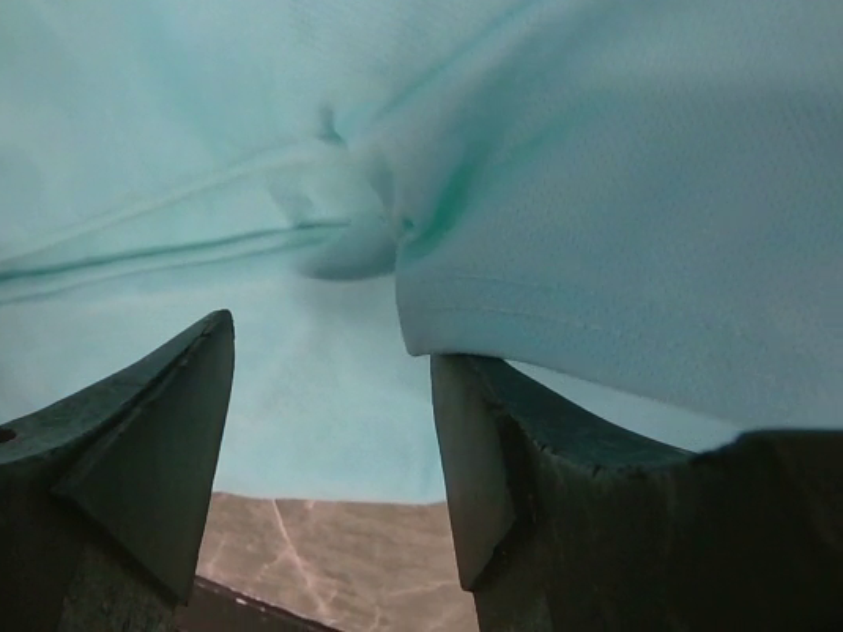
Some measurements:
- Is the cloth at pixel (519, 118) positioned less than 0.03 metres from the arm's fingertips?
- no
